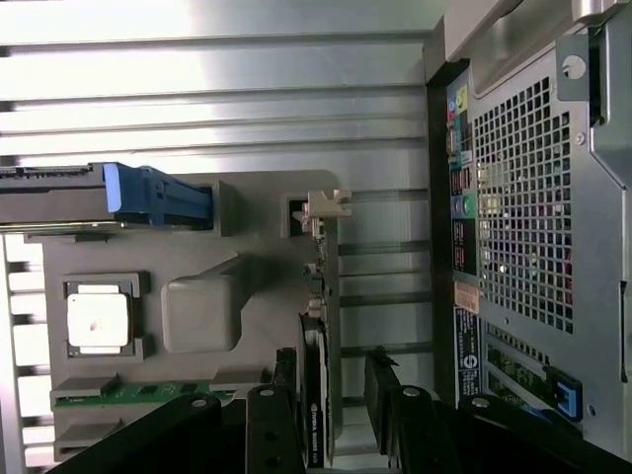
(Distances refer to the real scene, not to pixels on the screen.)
- distance between point (210, 401) and point (103, 402): 218 millimetres
- point (103, 402) camera range: 265 millimetres
- viewer distance to point (516, 19): 187 millimetres
- depth at point (525, 124): 189 millimetres
